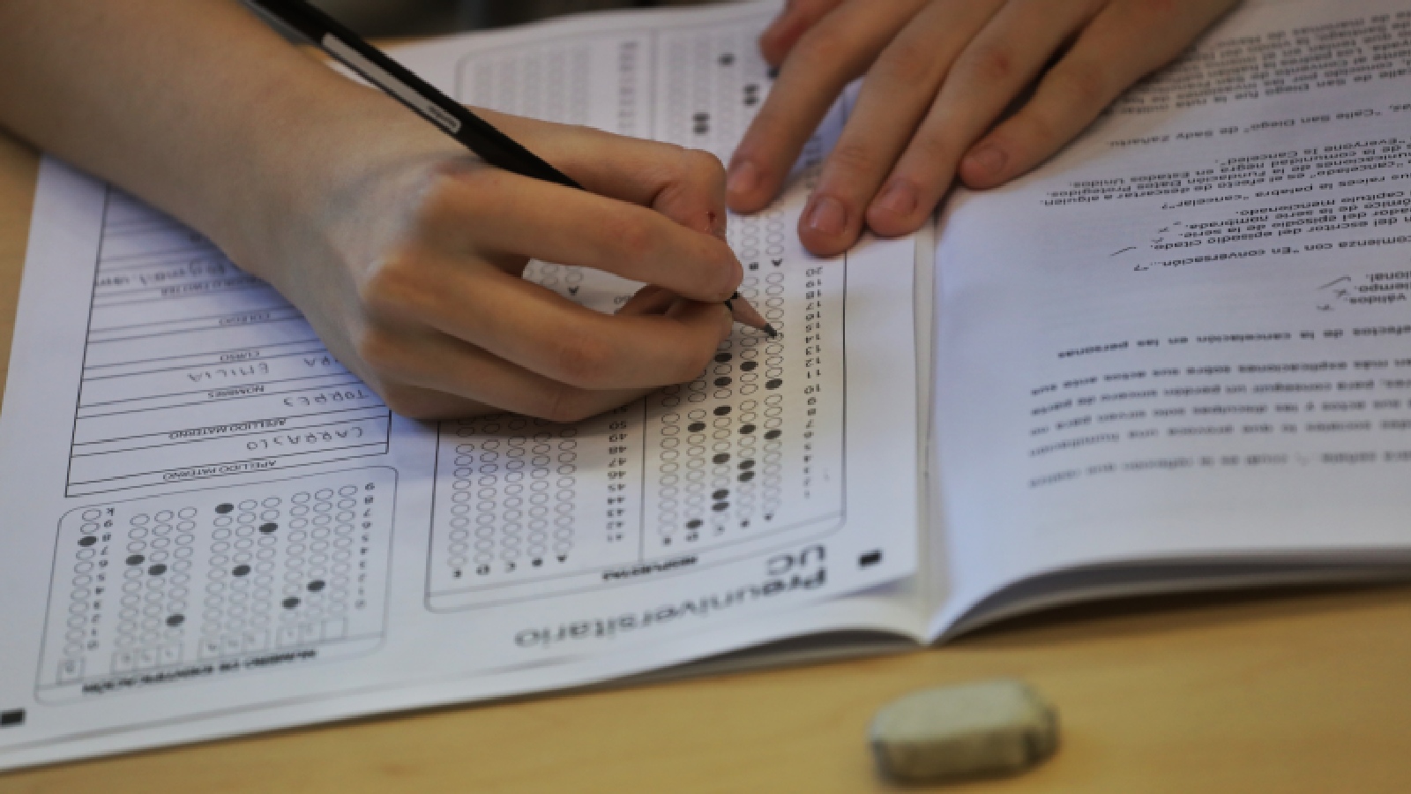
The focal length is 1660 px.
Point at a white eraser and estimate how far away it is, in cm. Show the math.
Position in the image: (964, 732)
Opposite edges: (871, 740), (1057, 721)
Apparent size = √((1057 - 871)² + (740 - 721)²) = 187 px
Physical size ≈ 3.8 cm
Distance = focal length · physical size / apparent size = 1660 · 3.8 / 187 = 33.7 cm
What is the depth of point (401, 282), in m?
0.385
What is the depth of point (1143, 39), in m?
0.474
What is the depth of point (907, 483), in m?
0.384
